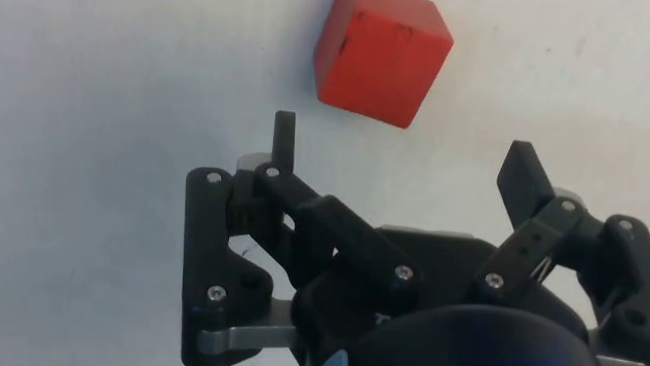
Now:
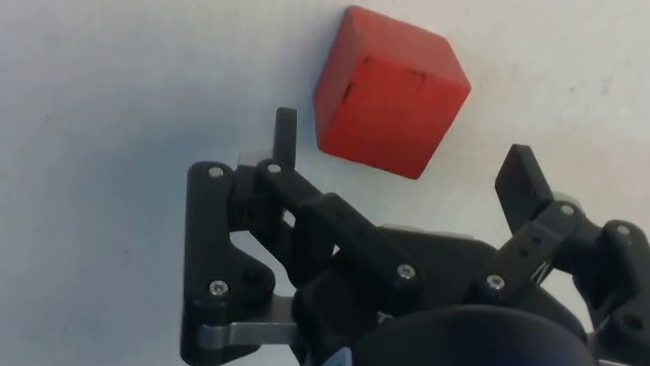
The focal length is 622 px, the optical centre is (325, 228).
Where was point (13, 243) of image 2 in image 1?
[40, 193]
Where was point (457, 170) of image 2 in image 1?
[445, 126]
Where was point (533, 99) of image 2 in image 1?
[513, 59]
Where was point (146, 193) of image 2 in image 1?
[161, 147]
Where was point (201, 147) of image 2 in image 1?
[212, 103]
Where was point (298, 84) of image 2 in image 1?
[300, 44]
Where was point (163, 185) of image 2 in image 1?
[177, 139]
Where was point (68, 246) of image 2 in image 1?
[89, 197]
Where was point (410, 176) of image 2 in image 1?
[399, 125]
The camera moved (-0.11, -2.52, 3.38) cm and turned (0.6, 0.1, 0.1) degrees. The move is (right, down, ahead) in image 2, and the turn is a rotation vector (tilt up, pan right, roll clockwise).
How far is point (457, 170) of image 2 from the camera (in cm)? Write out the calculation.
Match in image 1: (445, 126)
Lens distortion: small
Corrected for the turn = (445, 126) rotated by (-0.6, -0.1, -0.1) degrees = (444, 133)
Shift in y = 133 - 170 = -37 px
Pixels from centre = 133 - 228 = -95 px
Depth = (focal length × move down - pixels from centre × move ahead) / shift = (622 × (-2.52) - (-95) × 3.38) / (-37) = (-1567.44 - (-321.1)) / (-37) = -1246.34 / (-37) = 33.7 cm
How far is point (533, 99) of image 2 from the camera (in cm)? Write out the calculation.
Match in image 1: (513, 59)
Lens distortion: small
Corrected for the turn = (513, 59) rotated by (-0.6, -0.1, -0.1) degrees = (511, 66)
Shift in y = 66 - 99 = -33 px
Pixels from centre = 66 - 228 = -162 px
Depth = (focal length × move down - pixels from centre × move ahead) / shift = (622 × (-2.52) - (-162) × 3.38) / (-33) = (-1567.44 - (-547.56)) / (-33) = -1019.88 / (-33) = 30.9 cm
